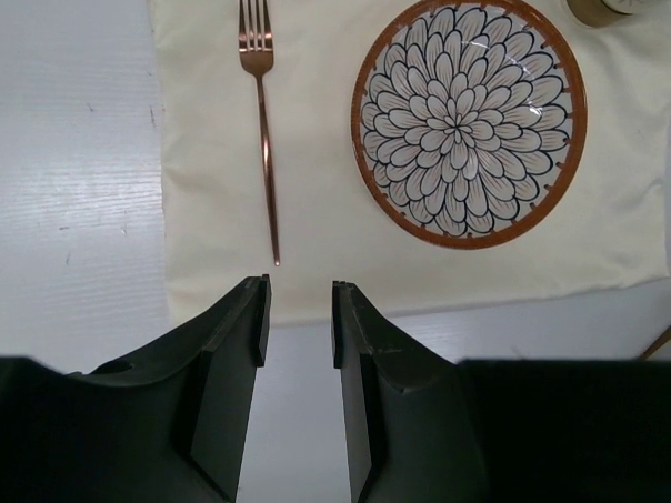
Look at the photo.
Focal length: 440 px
### Is the plate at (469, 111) to the gripper's left or to its right?
Right.

### From fingertips to the cloth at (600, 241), what's the distance? No need to be exact.
The fingertips are 15 inches from the cloth.

### How far forward until the jaws are level with the plate? No need to be exact.
The plate: 10 inches.

